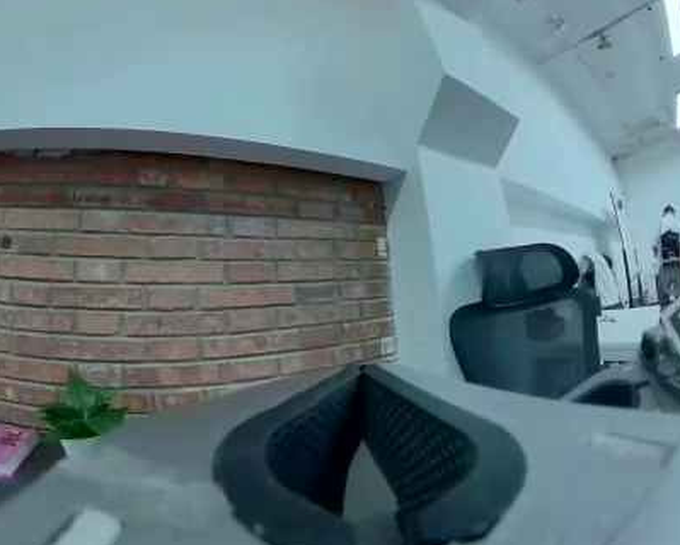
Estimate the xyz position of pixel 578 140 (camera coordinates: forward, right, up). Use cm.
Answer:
(176.7, 243.0, 126.5)

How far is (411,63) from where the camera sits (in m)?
0.60

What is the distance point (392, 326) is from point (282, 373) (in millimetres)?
349

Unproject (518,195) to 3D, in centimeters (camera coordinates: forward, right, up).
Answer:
(107.2, 89.7, 36.8)

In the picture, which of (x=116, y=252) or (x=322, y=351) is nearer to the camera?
(x=116, y=252)

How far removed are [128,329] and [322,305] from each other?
0.47m

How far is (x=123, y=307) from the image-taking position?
48.3cm

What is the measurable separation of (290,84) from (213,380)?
2.449 feet

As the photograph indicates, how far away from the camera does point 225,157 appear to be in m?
0.55

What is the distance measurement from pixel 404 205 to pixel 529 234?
1.04 m

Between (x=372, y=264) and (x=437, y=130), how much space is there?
440 mm

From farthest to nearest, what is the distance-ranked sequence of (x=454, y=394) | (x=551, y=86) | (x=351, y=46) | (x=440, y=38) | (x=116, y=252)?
(x=551, y=86) → (x=351, y=46) → (x=440, y=38) → (x=116, y=252) → (x=454, y=394)

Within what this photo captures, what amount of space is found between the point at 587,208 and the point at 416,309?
199.8 cm

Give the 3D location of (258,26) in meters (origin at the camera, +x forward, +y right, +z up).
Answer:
(0.502, -0.240, 0.670)

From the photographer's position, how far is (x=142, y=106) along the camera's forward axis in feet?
1.29

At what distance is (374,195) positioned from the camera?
0.79 m

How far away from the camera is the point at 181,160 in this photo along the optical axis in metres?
0.55

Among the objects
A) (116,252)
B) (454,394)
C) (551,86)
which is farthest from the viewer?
(551,86)

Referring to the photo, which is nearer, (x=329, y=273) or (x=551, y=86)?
(x=329, y=273)

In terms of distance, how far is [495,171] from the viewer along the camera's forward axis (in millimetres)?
790

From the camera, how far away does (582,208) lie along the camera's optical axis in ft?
4.61

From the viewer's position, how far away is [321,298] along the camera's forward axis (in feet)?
2.25
